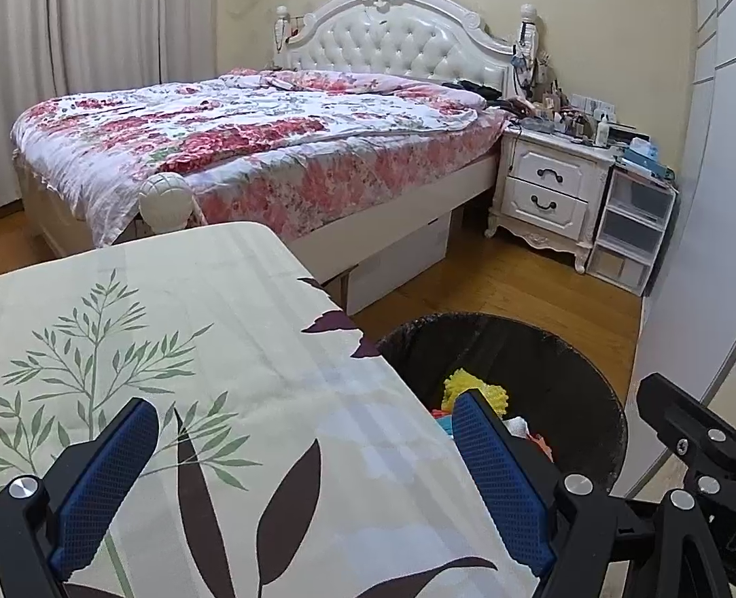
Prompt: The white nightstand at (549, 185) and the spot at (189, 54): which of them is farther from the lens?
Response: The spot at (189, 54) lies farther out.

Prompt: How far is the white nightstand at (549, 185) away from the bed at (257, 137)?
Response: I get 138.8 cm.

Prompt: In this picture, how far from the camera is the table at (26, 348)?
Response: 25.4 cm or so.

Prompt: More than 50 cm between the camera and the bed at (257, 137)? (Y/N)
Response: Y.

Prompt: Give the 3D distance separating the table at (26, 348) and the spot at (220, 495).
Response: It's about 21.8 cm.

